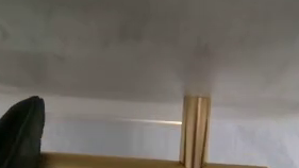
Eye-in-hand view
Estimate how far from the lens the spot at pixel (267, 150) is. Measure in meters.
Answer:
0.509 meters
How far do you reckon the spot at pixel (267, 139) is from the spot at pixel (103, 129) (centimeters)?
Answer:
24.4 centimeters
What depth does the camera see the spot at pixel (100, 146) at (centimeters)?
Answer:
51.5 centimeters
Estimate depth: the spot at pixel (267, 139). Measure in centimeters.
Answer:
50.9 centimeters
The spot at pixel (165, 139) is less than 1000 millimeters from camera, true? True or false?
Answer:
true
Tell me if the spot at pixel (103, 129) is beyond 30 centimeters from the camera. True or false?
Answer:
true
